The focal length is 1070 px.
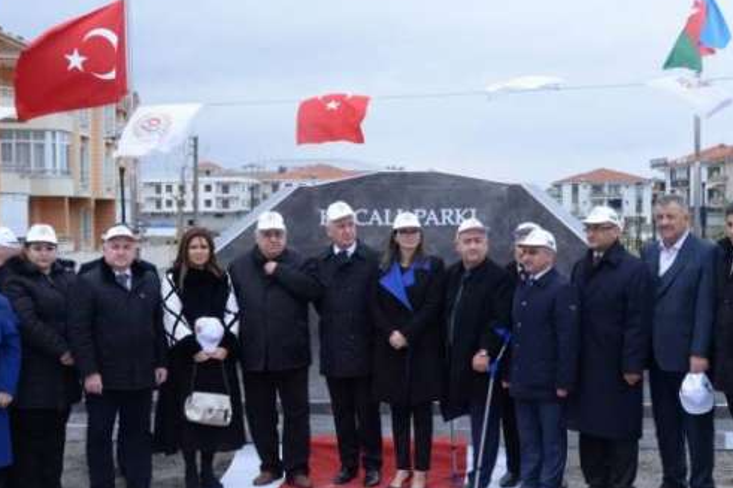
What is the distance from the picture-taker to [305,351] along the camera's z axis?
6.89 metres

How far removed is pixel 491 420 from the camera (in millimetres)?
6587

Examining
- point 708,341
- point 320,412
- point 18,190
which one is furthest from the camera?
point 18,190

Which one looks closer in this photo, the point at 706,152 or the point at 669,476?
the point at 669,476

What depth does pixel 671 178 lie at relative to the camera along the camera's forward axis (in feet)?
201

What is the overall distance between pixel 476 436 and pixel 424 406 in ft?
1.22

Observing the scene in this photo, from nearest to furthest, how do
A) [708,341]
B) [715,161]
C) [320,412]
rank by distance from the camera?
1. [708,341]
2. [320,412]
3. [715,161]

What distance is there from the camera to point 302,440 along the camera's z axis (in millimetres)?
6984

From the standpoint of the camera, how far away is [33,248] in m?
6.44

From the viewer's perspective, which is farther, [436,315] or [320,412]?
[320,412]

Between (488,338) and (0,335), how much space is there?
2832mm

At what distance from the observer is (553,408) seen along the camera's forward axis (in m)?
6.29

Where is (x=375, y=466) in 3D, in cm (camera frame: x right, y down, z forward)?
(6, 144, 694)

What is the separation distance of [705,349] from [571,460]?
1947 mm

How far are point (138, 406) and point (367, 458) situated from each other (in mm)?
1505

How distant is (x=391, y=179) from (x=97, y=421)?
3.37m

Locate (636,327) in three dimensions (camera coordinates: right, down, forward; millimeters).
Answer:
(1534, 475, 6037)

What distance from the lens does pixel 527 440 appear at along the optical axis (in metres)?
6.44

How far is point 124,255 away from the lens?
6.40 m

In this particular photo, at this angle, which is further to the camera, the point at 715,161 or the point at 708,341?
the point at 715,161

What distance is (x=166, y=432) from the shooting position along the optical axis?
6951 millimetres

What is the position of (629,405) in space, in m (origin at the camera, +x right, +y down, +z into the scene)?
(1.51, 0.93, 6.13)

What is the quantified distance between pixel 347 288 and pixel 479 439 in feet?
4.12
